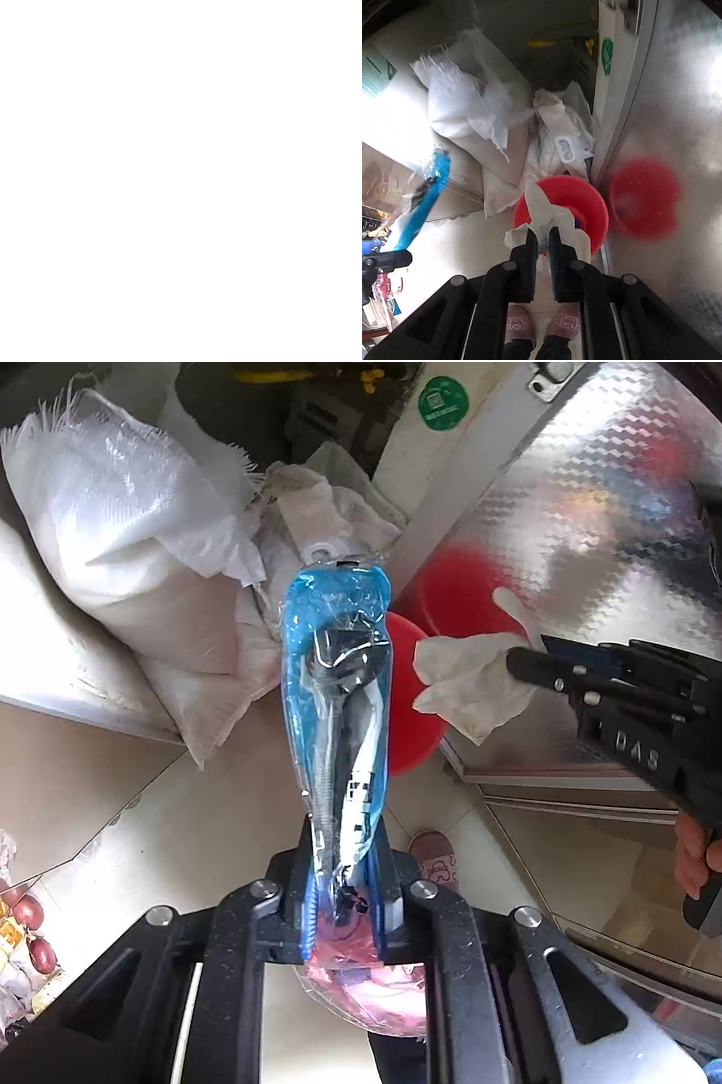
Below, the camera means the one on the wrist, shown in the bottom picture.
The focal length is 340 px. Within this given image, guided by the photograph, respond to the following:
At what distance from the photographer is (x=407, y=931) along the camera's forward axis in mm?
65

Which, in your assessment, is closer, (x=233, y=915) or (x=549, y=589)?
(x=233, y=915)

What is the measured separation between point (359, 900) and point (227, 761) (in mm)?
547

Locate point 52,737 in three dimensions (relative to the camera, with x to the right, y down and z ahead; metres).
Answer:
(-0.582, 0.023, 0.444)

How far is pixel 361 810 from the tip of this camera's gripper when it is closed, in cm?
3.9

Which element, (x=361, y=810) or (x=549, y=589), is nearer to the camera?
(x=361, y=810)

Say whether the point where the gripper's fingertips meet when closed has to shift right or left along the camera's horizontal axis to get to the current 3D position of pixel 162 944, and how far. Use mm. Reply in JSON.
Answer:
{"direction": "left", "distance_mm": 32}

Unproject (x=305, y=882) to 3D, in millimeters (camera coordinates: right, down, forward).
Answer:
(-13, 40, 77)

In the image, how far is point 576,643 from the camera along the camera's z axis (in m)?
0.15

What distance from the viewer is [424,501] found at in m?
0.28

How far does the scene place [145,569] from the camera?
19.5 cm

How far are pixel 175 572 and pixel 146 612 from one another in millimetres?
48

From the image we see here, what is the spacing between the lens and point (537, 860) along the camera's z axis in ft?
1.90

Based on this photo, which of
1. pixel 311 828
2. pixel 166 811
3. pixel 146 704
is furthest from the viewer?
pixel 166 811

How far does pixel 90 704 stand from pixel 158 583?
0.355ft

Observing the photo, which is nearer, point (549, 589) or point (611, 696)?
point (611, 696)

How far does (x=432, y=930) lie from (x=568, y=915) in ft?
2.50

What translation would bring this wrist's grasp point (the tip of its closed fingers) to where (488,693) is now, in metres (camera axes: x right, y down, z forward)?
(0.081, -0.056, 0.056)

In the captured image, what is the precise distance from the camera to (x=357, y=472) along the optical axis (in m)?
0.30

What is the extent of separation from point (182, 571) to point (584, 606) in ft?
1.08

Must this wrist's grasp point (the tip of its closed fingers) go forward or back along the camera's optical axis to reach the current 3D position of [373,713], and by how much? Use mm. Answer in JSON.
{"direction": "back", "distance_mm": 29}

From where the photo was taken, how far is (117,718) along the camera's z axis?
0.24 meters

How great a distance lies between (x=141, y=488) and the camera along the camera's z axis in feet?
0.48

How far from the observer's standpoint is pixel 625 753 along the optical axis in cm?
8.6

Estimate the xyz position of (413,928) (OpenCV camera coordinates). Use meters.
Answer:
(0.013, 0.046, 0.066)

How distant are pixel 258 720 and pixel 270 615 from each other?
0.21 meters

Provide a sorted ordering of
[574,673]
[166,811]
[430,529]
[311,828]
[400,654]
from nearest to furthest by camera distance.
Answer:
[311,828], [574,673], [430,529], [400,654], [166,811]
